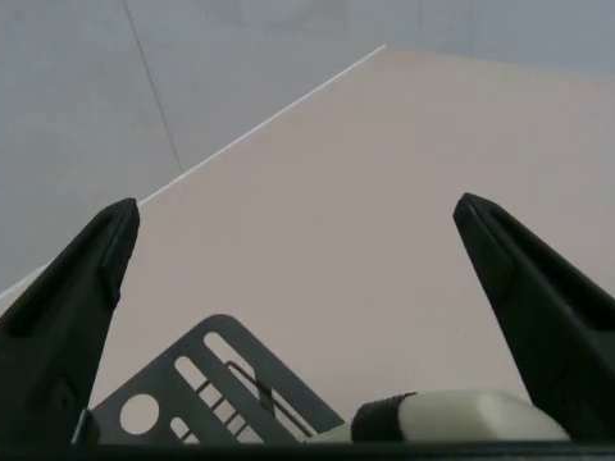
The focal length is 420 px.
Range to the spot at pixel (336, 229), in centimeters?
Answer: 58.1
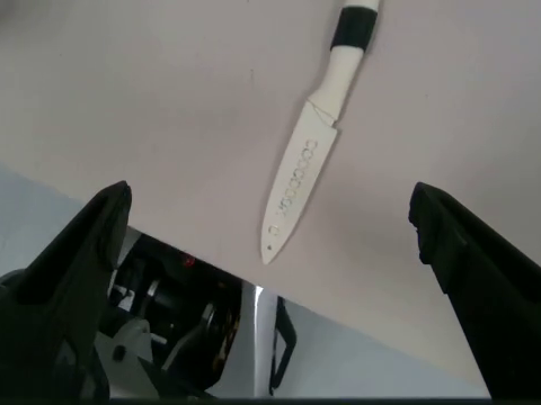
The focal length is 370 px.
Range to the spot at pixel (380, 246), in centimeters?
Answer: 25.5
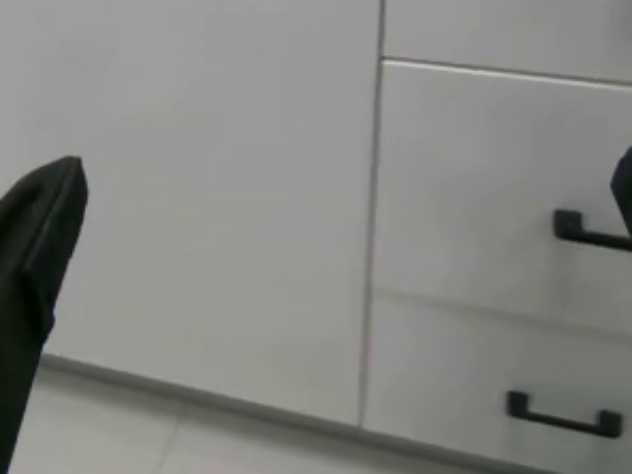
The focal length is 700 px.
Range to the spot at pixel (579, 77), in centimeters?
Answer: 44.7
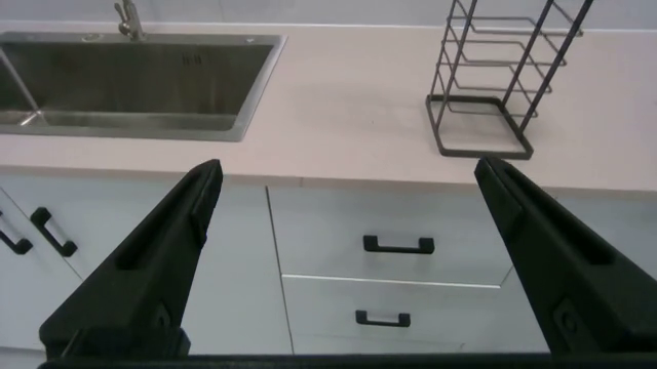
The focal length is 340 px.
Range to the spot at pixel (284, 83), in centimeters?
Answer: 57.4
